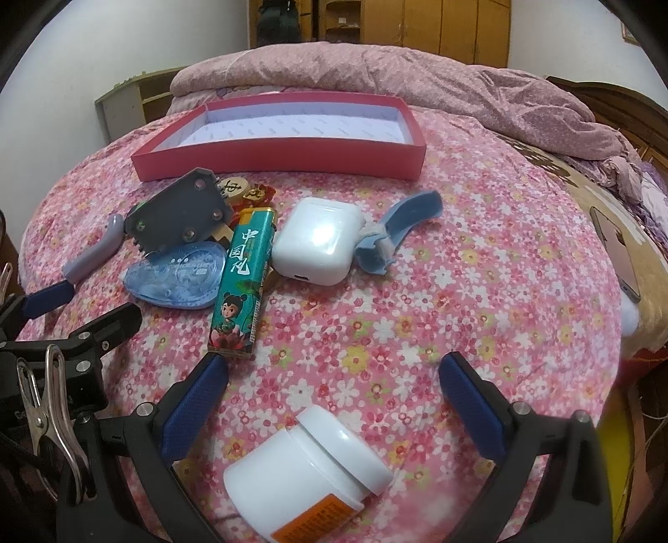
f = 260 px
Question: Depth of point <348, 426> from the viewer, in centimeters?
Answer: 9.5

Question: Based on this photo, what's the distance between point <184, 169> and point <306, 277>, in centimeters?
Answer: 17.1

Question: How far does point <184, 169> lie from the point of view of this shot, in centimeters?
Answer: 19.1

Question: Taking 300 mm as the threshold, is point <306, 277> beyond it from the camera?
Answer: No

